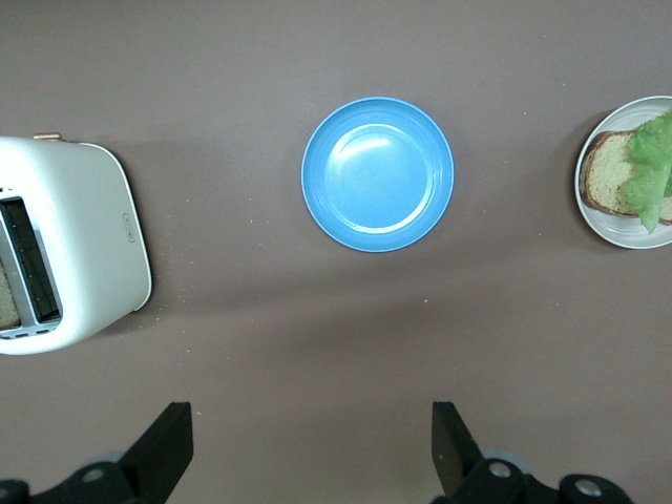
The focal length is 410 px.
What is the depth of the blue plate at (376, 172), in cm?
53.3
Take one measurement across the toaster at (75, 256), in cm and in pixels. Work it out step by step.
Physical size ≈ 22.7 cm
Edge pixels: (75, 143), (75, 341)
Apparent size = 341 - 143 = 198 px
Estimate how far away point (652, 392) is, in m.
0.616
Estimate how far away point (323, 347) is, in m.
0.597
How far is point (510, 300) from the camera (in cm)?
58.8
